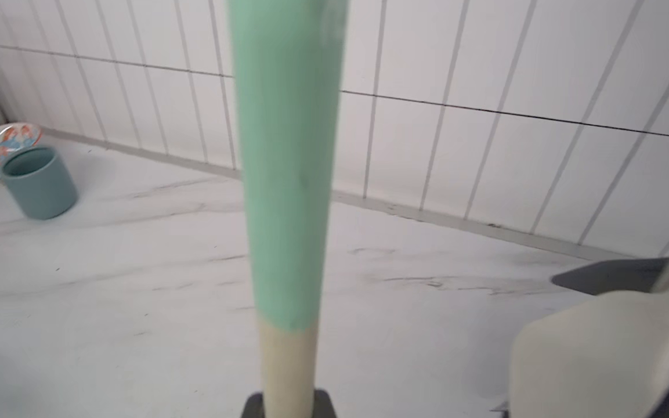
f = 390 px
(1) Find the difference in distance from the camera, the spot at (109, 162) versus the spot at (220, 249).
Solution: approx. 0.116 metres
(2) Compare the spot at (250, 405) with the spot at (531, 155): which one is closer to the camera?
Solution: the spot at (250, 405)
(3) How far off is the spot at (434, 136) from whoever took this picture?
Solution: approx. 0.483 metres
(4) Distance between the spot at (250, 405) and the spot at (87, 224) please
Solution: approx. 0.512 metres
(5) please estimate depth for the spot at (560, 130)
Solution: approx. 0.440 metres
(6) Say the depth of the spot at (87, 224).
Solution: approx. 0.489 metres
